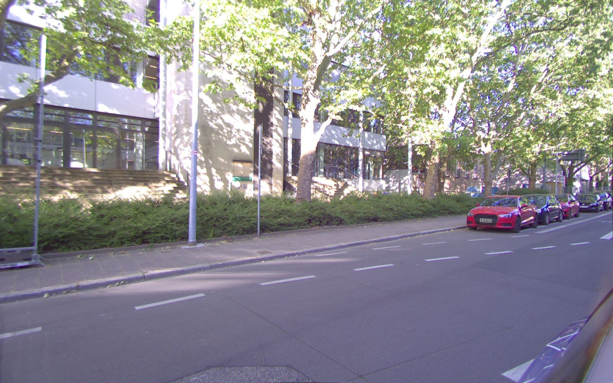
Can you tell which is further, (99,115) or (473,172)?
(473,172)

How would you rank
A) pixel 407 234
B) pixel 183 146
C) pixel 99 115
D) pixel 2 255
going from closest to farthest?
pixel 2 255, pixel 407 234, pixel 183 146, pixel 99 115

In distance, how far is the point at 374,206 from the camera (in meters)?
13.4

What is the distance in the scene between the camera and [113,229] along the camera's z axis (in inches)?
289

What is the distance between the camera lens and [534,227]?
13499 millimetres

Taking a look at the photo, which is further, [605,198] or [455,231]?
[605,198]

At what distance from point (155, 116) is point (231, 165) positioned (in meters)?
6.09

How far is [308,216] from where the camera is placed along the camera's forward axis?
10.8 metres

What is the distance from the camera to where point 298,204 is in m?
11.3

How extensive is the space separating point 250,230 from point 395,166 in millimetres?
43164

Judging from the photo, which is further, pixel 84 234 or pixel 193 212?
pixel 193 212

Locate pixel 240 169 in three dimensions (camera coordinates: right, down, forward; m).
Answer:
(-3.49, -0.99, 18.02)

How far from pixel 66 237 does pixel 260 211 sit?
4.60m

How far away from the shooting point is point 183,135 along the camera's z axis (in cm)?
1653

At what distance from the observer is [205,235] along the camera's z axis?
8.53 meters

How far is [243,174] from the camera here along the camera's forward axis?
1809cm

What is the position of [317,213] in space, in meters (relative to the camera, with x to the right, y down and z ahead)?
(0.51, 0.86, 10.98)

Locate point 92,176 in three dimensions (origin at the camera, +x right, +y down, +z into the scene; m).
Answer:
(-9.01, -0.49, 13.62)

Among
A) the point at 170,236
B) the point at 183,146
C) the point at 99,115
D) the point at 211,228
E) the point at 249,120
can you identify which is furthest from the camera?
the point at 99,115

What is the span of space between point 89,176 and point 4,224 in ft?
27.4

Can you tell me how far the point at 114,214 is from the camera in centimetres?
772

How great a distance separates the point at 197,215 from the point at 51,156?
1287cm

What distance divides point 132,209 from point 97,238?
113cm
